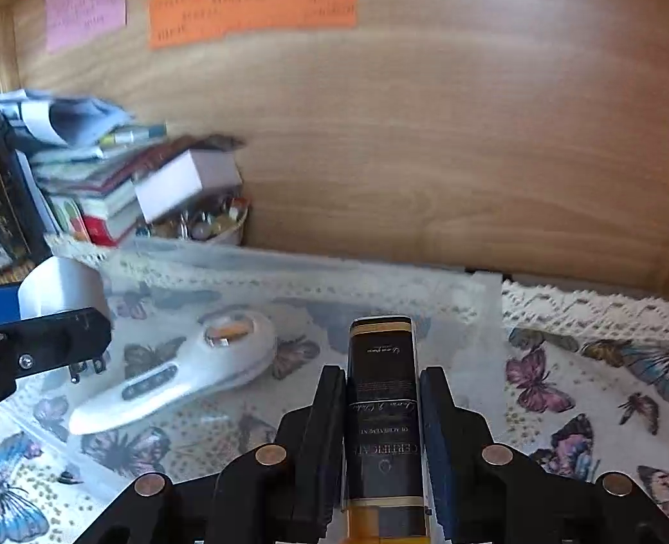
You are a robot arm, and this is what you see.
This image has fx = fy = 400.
Input: Which one is more in the foreground, the point at 223,273 or the point at 427,337?
1) the point at 223,273
2) the point at 427,337
Output: 2)
Input: Find the distance between the point at 150,353 and the camera.
1) 53cm
2) 14cm
3) 27cm
4) 7cm
Output: 3)
Input: Find the distance between the point at 365,311 and the camera.
1) 48cm
2) 29cm
Output: 2)
Input: Please verify whether the lens is less than 56cm from the point at 235,112.
1) No
2) Yes
Output: 2)
